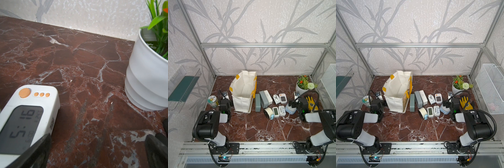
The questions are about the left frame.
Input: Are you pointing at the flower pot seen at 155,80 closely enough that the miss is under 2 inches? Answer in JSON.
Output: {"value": false}
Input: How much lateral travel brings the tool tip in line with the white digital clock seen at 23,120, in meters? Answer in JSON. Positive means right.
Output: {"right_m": -0.097}
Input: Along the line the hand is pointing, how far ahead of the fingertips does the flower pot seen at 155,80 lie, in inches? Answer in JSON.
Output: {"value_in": 2.1}
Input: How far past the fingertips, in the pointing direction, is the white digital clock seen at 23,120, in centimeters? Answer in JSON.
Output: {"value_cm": 2.8}
